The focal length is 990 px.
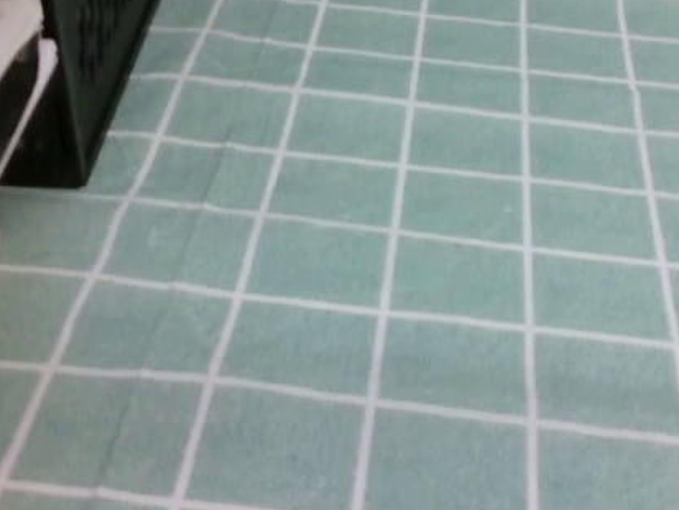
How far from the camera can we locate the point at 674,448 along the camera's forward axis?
0.29m

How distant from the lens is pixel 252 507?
0.27m

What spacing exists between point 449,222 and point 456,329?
0.166 feet

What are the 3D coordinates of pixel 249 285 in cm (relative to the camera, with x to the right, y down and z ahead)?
(-3.0, 1.0, 33.2)

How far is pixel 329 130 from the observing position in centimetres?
39.2

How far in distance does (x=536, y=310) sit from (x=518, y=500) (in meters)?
0.07

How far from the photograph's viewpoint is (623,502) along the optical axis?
27.9 cm

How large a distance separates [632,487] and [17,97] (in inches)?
8.31

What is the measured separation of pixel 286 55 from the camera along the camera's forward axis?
0.43m

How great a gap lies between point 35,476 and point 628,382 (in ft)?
0.58

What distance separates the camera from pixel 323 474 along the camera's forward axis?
0.28 metres

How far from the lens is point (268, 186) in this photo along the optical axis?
1.205 feet

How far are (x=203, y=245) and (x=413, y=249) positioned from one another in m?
0.07

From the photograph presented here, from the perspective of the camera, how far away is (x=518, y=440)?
0.959 feet

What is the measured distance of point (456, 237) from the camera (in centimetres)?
35.2

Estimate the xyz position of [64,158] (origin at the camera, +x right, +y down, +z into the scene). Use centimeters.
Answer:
(-9.7, -3.4, 35.5)

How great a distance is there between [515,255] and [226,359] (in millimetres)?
109

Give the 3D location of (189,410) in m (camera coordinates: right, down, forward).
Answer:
(-0.044, 0.046, 0.296)
